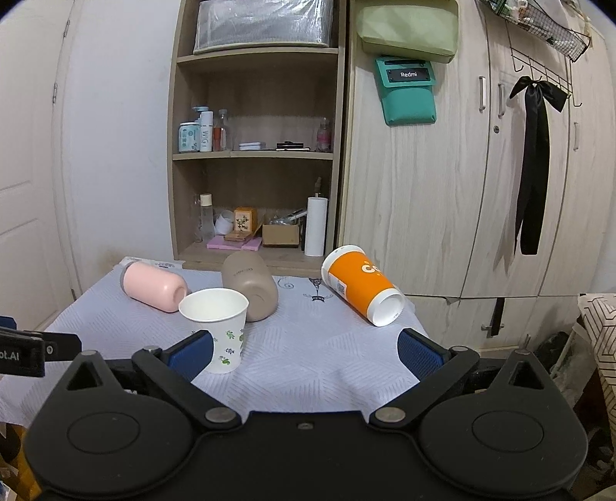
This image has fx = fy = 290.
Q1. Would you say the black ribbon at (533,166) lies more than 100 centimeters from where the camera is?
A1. no

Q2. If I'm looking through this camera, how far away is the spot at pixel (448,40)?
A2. roughly 41.7 centimeters

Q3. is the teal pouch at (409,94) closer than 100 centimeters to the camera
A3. yes

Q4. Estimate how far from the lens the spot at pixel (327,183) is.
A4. roughly 94.4 centimeters

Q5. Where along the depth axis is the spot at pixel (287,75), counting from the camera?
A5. roughly 83.2 centimeters

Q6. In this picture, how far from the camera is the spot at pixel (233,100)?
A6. roughly 89.2 centimeters

